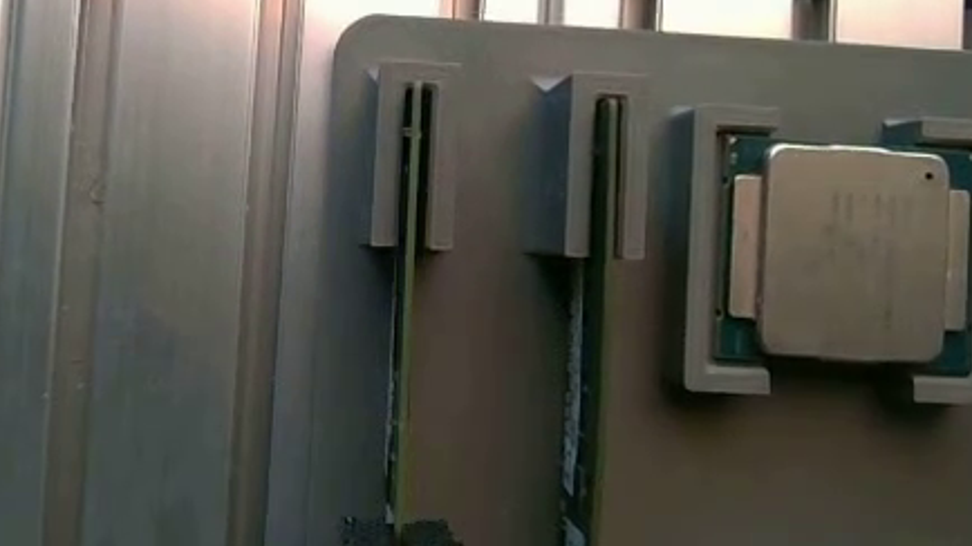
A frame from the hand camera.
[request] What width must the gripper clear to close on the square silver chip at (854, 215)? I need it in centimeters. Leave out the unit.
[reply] 3.8
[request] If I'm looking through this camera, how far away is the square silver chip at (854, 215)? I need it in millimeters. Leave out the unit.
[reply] 174
